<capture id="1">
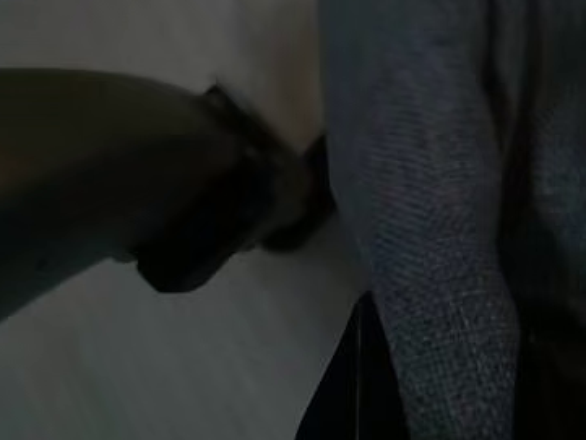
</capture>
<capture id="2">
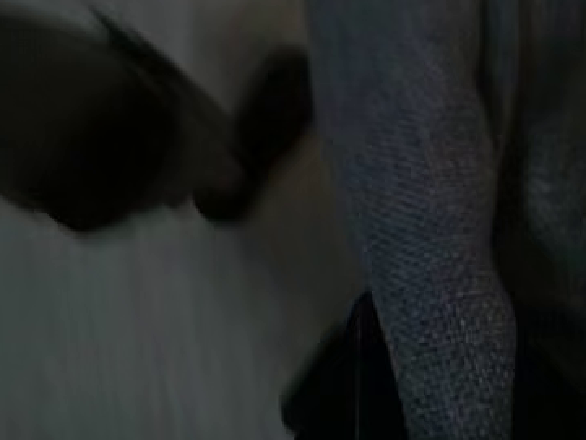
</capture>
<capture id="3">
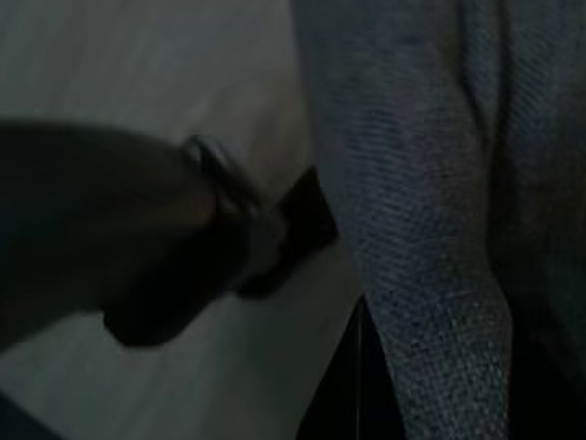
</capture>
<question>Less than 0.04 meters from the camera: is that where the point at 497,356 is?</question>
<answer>Nope.</answer>
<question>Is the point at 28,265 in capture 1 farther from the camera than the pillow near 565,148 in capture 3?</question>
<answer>Yep.</answer>
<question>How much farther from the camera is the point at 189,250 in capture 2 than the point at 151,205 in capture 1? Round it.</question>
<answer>0.38 meters.</answer>
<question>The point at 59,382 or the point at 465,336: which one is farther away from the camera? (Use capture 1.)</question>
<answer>The point at 59,382.</answer>
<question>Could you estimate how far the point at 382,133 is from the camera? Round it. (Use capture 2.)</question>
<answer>0.09 meters.</answer>
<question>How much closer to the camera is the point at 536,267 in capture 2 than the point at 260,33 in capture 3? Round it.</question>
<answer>0.55 meters.</answer>
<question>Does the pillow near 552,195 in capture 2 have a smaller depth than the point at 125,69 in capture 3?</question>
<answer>Yep.</answer>
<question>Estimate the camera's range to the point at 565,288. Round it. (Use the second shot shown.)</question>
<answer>0.10 meters.</answer>
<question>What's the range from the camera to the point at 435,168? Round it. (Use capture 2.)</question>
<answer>0.08 meters.</answer>
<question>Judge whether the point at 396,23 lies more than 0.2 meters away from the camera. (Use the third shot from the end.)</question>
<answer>Nope.</answer>
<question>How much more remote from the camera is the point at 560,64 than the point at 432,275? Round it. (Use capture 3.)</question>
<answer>0.03 meters.</answer>
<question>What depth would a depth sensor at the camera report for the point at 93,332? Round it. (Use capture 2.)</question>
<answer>0.71 meters.</answer>
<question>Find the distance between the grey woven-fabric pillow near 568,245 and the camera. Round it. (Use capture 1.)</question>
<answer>0.10 meters.</answer>
